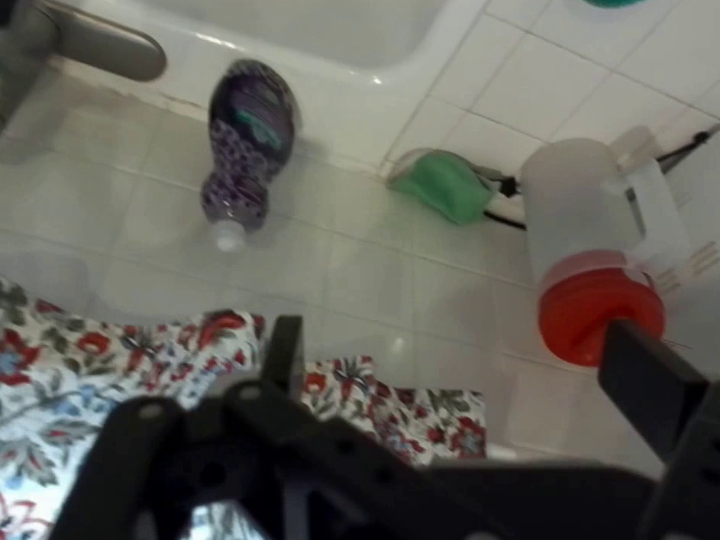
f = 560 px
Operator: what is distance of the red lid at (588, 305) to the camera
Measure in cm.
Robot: 56 cm
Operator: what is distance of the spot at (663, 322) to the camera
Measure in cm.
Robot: 55 cm
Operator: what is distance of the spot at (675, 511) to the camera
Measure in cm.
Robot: 8 cm
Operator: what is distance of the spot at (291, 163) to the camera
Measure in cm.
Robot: 69 cm
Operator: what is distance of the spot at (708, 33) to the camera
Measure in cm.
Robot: 57 cm
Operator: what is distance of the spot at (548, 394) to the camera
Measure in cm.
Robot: 66 cm
